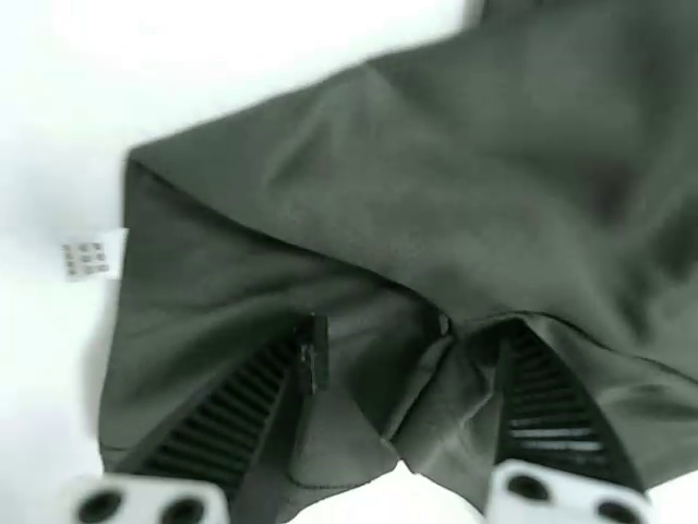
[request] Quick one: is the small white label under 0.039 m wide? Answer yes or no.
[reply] yes
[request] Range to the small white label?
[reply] About 0.139 m.
